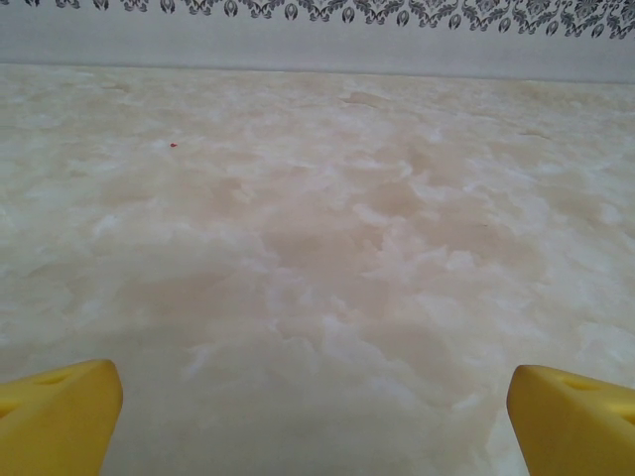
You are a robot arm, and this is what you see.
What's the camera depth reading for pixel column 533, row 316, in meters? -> Pixel column 533, row 316 has a depth from the camera of 0.203 meters.
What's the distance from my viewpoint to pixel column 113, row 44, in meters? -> Pixel column 113, row 44 has a depth from the camera of 0.390 meters.
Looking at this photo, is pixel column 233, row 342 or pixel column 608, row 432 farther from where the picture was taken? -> Looking at pixel column 233, row 342 and pixel column 608, row 432, the one further back is pixel column 233, row 342.
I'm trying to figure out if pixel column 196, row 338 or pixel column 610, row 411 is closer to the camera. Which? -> Checking pixel column 196, row 338 against pixel column 610, row 411, the one with less depth is pixel column 610, row 411.
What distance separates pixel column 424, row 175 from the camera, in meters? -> From the viewpoint of this photo, pixel column 424, row 175 is 0.284 meters away.
